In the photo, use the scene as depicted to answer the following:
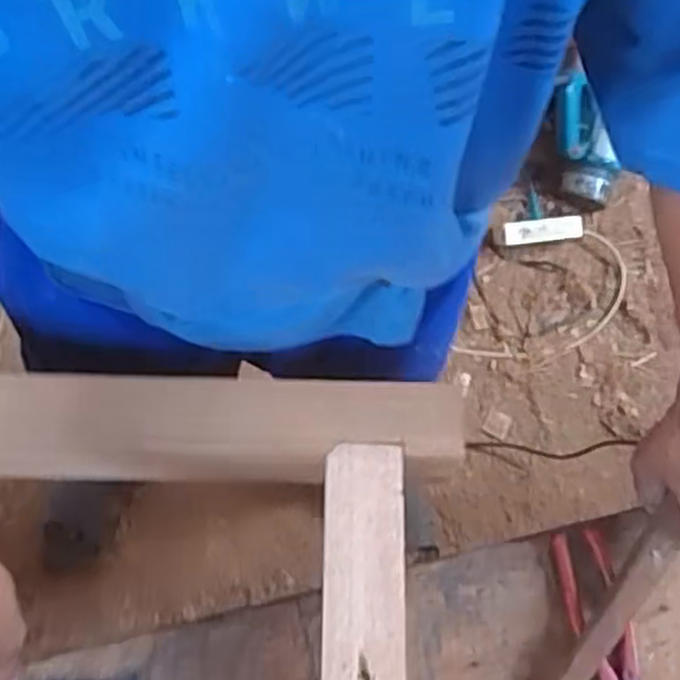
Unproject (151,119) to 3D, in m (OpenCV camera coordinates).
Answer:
(-0.075, -0.088, 0.312)

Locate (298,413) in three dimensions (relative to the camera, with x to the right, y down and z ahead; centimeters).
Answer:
(-3.1, 5.6, 59.8)

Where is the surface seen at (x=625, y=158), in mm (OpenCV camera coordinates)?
(142, -90, 395)

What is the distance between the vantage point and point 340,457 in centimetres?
57.0

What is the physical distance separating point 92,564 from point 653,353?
1.022 m

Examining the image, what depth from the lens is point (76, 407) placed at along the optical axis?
56.6 centimetres

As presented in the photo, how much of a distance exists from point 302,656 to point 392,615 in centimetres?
12.5

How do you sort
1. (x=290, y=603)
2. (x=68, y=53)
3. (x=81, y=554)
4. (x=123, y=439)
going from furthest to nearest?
1. (x=81, y=554)
2. (x=290, y=603)
3. (x=123, y=439)
4. (x=68, y=53)

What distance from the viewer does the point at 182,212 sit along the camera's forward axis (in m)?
0.368

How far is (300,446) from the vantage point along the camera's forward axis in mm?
587

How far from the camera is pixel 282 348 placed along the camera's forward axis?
64.0 centimetres

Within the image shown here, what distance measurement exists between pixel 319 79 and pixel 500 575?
18.63 inches

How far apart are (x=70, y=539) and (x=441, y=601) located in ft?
2.579

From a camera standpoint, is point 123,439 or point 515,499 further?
point 515,499

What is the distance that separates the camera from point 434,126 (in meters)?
0.308

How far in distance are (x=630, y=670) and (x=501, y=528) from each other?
686 mm

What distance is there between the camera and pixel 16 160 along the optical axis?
1.072 ft

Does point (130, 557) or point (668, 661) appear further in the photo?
point (130, 557)

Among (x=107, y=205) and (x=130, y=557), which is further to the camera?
(x=130, y=557)

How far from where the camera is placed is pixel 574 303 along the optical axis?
1452 millimetres

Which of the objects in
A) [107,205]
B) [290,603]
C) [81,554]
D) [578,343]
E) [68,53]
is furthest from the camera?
[578,343]

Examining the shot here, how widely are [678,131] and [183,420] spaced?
1.271ft

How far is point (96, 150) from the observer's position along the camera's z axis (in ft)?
1.074
